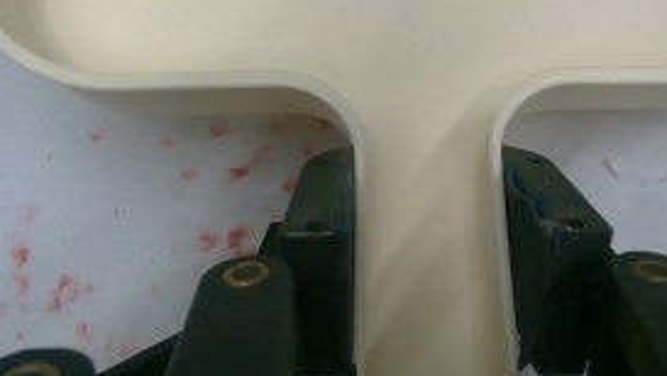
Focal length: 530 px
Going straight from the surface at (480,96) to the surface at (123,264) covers 9.0 cm.
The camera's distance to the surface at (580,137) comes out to 11.6 cm.
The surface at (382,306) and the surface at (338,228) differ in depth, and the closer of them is the surface at (338,228).
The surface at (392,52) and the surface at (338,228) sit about 5.1 cm from each other.
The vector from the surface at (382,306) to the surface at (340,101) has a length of 3.8 cm.
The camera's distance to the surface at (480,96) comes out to 10.6 cm.
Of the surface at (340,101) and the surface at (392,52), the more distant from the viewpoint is the surface at (392,52).
